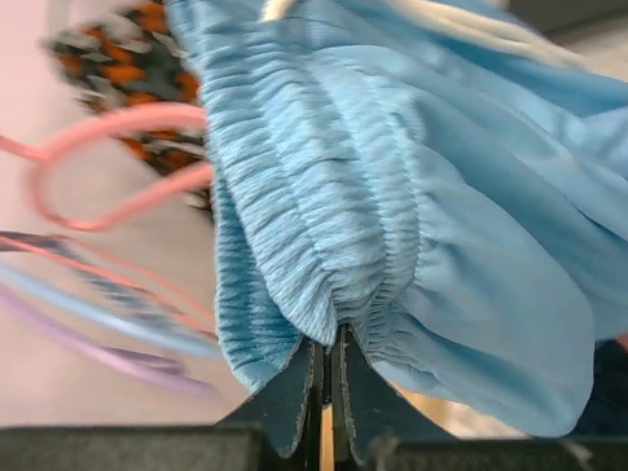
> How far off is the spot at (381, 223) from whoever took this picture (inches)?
approximately 5.1 inches
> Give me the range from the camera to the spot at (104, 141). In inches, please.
approximately 28.1 inches
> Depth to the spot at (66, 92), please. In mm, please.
approximately 688 millimetres
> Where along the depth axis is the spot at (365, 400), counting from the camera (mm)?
approximately 85 millimetres
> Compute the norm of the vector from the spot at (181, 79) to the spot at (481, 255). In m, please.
approximately 0.530 metres
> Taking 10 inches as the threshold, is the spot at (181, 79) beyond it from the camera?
yes
